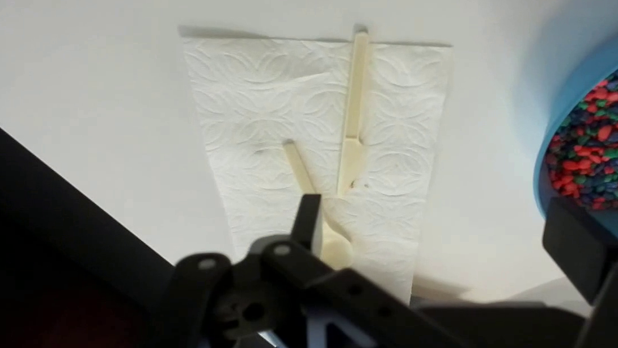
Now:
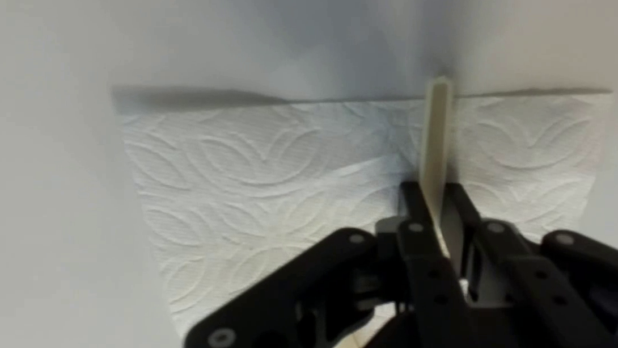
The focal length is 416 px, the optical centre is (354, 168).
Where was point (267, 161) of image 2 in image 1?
[259, 69]
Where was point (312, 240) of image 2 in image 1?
[285, 118]
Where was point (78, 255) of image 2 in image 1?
[156, 113]
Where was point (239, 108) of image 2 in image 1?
[244, 39]
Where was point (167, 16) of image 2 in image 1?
out of view
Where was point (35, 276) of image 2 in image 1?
[133, 122]
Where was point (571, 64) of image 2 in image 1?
[426, 29]
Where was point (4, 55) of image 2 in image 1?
[124, 1]
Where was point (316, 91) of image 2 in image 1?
[285, 33]
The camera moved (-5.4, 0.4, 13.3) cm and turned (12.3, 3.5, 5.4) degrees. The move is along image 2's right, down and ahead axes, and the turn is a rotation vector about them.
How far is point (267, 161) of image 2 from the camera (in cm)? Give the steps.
Same point in image 1: (259, 69)
Lens distortion: small
With the camera's turn undone = (259, 69) rotated by (-12.3, -3.5, -5.4) degrees = (230, 170)
Shift in x = 230 - 267 = -37 px
Pixels from centre = 230 - 354 = -124 px
Depth = (focal length * move right - pixels from centre * move ahead) / shift = (416 * (-5.4) - (-124) * 13.3) / (-37) = (-2246.4 - (-1649.2)) / (-37) = -597.2 / (-37) = 16.1 cm
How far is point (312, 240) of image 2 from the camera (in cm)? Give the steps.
Same point in image 1: (285, 118)
Lens distortion: small
With the camera's turn undone = (285, 118) rotated by (-12.3, -3.5, -5.4) degrees = (258, 216)
Shift in x = 258 - 312 = -54 px
Pixels from centre = 258 - 354 = -96 px
Depth = (focal length * move right - pixels from centre * move ahead) / shift = (416 * (-5.4) - (-96) * 13.3) / (-54) = (-2246.4 - (-1276.8)) / (-54) = -969.6 / (-54) = 18.0 cm
